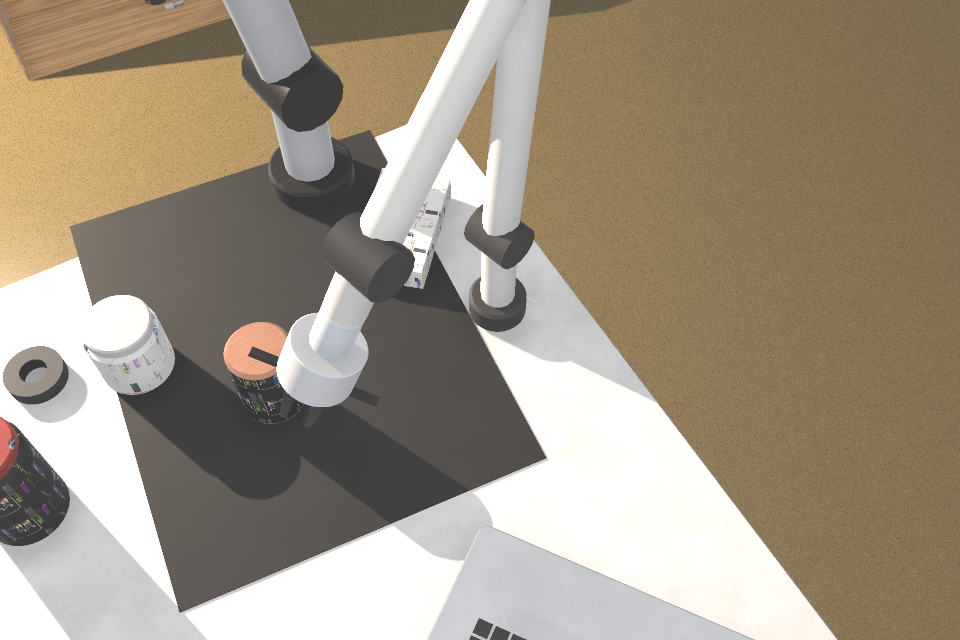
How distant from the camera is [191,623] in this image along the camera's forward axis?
1004mm

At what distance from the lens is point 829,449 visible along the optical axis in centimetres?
190.3

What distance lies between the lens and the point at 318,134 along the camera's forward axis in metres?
1.228

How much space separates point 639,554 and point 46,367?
72.9 cm

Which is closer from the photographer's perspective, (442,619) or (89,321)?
(442,619)

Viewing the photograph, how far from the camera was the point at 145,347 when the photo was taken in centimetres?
109.4

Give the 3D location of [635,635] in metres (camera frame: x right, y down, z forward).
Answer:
(0.157, 0.319, 0.986)

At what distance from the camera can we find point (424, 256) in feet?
3.995

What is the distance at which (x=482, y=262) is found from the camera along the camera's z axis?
1.120m

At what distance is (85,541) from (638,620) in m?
0.594

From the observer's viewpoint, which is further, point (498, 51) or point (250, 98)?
point (250, 98)

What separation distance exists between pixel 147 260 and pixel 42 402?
0.224m

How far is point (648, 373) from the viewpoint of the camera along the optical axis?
1.997m

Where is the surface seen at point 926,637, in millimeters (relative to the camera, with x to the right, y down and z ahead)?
(781, 555, 1705)

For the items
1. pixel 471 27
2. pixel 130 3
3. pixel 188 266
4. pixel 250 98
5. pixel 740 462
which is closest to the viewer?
pixel 471 27

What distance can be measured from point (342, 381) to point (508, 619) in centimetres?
30.9

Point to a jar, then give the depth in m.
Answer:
[127,344], 1.076 m

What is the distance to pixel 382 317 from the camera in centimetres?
121.0
